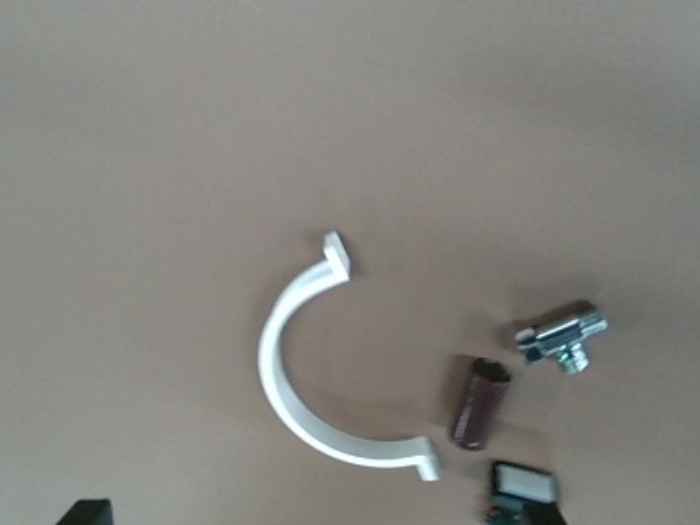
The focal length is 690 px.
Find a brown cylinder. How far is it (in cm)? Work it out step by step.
Position in the image: (471, 431)
Edge pixels: (466, 449), (494, 361)
Span in pixels = √((494 − 466)² + (449 − 361)²) = 92 px
True span ≈ 6.6 cm
Depth = focal length × true span / span in pixels = 690 × 6.6 / 92 = 49.5 cm
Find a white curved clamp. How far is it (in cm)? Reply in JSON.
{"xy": [328, 273], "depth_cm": 45.9}
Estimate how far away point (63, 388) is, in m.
0.544
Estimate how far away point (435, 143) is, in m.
0.435
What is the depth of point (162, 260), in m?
0.489
